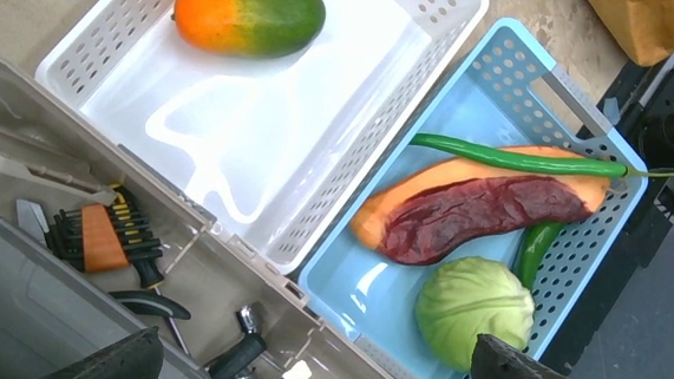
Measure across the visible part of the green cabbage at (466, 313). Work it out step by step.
True size: about 9.6 cm
Endpoints: (420, 331), (527, 290)
Size in pixels = sqrt((527 - 420)^2 + (331 - 290)^2) = 115 px
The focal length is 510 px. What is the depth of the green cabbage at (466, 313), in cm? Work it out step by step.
Depth = focal length * true size / size in pixels = 510 * 9.6 / 115 = 42.6 cm
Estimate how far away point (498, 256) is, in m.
0.50
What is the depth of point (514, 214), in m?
0.47
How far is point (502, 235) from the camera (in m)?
0.51
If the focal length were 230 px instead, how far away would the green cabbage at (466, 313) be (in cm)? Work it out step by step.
Depth = focal length * true size / size in pixels = 230 * 9.6 / 115 = 19.2 cm
